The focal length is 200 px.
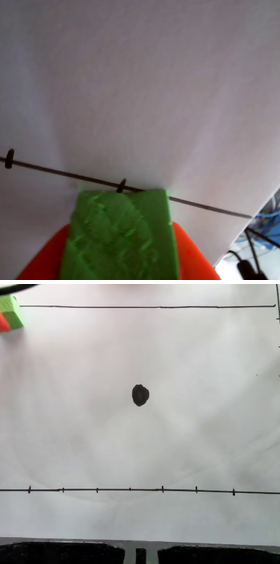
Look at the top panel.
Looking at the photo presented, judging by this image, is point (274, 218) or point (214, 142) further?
point (274, 218)

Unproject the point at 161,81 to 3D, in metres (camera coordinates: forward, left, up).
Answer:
(0.056, -0.006, 0.016)

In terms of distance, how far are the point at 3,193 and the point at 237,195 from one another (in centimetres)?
8.5

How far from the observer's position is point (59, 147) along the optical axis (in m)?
0.067

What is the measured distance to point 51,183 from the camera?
0.074 m

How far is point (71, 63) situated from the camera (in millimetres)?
55

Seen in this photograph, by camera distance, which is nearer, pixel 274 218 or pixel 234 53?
pixel 234 53

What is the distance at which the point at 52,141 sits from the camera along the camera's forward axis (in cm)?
6.6

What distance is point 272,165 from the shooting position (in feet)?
0.218

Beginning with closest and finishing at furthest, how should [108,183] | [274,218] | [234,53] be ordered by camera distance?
1. [234,53]
2. [108,183]
3. [274,218]

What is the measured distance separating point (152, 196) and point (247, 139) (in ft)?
0.123

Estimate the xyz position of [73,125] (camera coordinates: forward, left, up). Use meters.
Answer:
(0.063, 0.020, 0.005)

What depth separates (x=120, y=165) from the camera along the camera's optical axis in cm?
6.9

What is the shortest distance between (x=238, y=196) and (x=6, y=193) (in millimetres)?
85

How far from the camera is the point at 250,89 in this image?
0.183 feet

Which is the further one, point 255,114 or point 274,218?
point 274,218

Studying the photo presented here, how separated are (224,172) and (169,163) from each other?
0.020 meters

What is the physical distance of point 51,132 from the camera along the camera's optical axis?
0.213ft

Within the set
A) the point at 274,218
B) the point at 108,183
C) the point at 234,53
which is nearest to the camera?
the point at 234,53

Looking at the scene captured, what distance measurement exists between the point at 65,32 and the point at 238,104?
5.0cm

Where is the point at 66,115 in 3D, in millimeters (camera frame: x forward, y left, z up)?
(62, 22, 7)

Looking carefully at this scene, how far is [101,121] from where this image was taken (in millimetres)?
62
